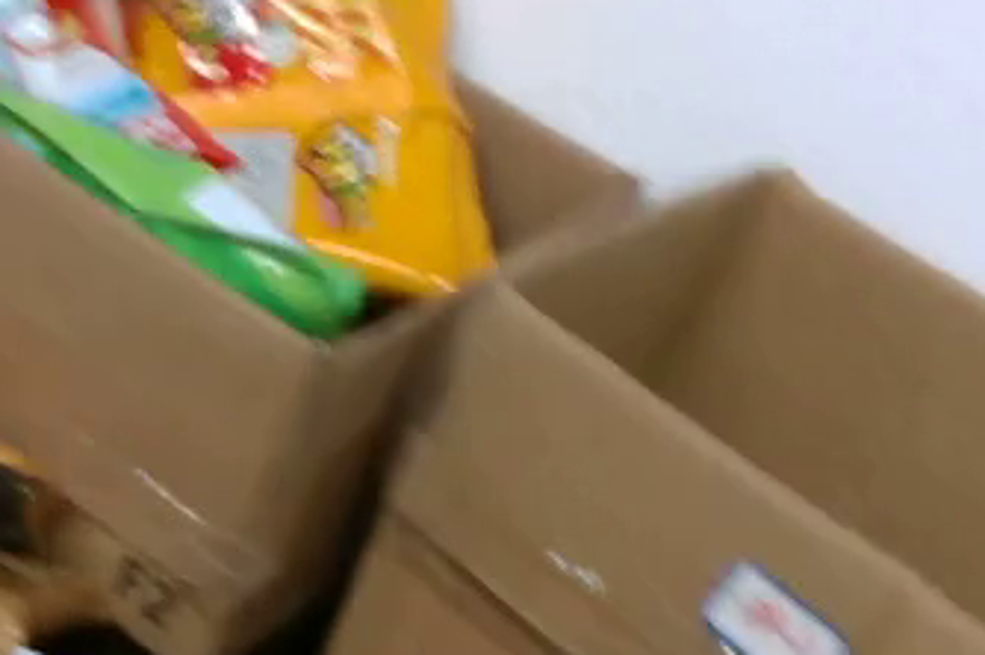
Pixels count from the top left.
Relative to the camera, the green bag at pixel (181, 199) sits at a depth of 54.6 cm.
